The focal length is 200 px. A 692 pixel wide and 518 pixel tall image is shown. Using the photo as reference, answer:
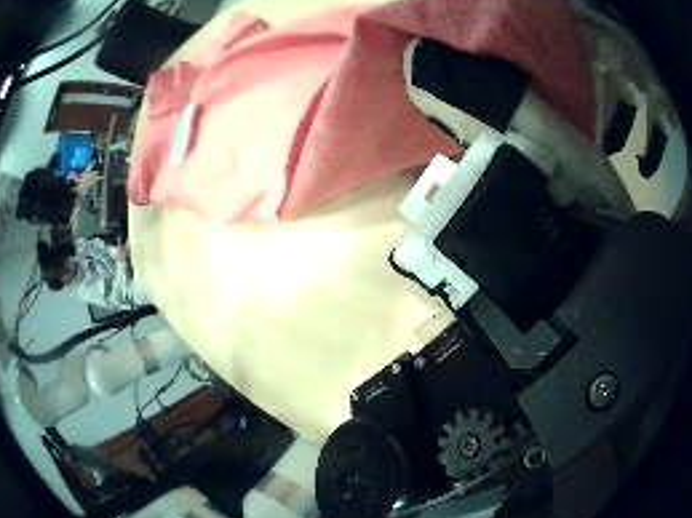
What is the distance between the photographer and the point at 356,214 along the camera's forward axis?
166mm

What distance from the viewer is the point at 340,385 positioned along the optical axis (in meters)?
0.21

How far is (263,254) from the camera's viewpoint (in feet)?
0.70

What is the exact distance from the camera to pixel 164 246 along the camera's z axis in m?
0.33

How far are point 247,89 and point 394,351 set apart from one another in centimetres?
31.0

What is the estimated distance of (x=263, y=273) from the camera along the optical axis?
220 millimetres

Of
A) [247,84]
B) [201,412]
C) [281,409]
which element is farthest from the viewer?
[201,412]

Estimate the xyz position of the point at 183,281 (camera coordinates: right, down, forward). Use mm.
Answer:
(-312, 48, 316)

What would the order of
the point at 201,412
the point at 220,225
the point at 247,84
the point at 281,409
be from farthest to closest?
the point at 201,412 → the point at 281,409 → the point at 220,225 → the point at 247,84

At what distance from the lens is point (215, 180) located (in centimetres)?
19.4

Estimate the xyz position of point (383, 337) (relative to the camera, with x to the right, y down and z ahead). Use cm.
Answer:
(3.5, 7.2, 17.8)

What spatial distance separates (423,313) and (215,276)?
0.28 meters

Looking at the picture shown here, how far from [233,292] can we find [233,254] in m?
0.05

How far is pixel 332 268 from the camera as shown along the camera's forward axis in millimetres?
184

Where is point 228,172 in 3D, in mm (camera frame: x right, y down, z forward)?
(-127, -94, 185)

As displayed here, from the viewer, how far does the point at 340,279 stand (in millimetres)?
183

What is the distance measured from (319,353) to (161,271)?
1.433 feet

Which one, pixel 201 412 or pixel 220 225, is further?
pixel 201 412

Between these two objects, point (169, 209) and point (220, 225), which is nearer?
point (220, 225)

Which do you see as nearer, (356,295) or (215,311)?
(356,295)

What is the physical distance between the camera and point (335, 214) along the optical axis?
17.3 cm

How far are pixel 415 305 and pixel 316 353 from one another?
12.3 centimetres

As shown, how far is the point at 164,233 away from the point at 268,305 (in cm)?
32.2
